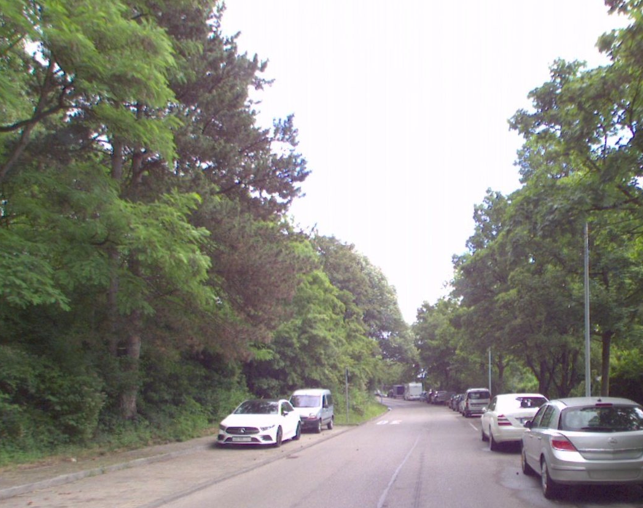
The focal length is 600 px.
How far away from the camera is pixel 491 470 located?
1068 cm

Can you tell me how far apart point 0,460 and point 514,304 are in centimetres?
1525

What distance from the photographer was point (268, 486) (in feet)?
31.9

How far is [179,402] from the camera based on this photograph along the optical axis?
81.3ft

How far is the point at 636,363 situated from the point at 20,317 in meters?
27.9

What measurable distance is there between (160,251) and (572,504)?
9689 mm

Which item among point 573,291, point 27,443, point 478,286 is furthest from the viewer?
point 478,286

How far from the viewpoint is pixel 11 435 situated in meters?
14.0

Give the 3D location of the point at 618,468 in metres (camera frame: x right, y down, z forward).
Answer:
(4.04, 2.81, 7.28)

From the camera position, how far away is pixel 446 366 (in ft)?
229

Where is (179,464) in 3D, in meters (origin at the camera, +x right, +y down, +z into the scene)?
(-3.15, 4.59, 13.08)

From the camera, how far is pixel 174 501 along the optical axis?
8605mm

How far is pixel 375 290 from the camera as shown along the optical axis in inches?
2588

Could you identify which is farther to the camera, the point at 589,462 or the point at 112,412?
the point at 112,412

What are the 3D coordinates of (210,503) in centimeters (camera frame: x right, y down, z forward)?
(-160, 351, 827)

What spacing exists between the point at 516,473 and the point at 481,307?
18009 mm

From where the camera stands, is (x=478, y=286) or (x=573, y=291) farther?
(x=478, y=286)

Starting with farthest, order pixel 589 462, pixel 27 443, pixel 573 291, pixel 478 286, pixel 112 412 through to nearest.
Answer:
pixel 478 286
pixel 573 291
pixel 112 412
pixel 27 443
pixel 589 462

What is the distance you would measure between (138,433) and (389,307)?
163 feet

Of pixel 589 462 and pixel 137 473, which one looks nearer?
pixel 589 462

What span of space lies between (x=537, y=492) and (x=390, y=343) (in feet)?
181

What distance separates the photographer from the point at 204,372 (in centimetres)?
2340

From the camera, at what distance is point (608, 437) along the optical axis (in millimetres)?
7401
